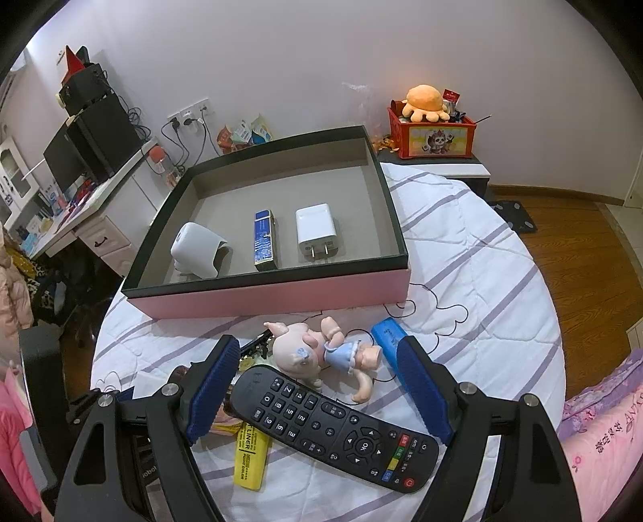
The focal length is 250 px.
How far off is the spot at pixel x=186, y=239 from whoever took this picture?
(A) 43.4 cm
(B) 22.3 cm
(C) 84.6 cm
B
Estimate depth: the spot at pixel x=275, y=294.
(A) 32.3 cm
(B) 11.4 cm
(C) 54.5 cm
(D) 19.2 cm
D
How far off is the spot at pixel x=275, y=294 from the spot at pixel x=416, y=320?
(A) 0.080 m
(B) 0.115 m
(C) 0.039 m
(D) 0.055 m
B
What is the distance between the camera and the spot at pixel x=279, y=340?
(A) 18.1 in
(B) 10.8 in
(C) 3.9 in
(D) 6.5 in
D
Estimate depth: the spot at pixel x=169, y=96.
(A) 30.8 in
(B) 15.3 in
A
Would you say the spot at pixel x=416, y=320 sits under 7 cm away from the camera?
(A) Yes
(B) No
B
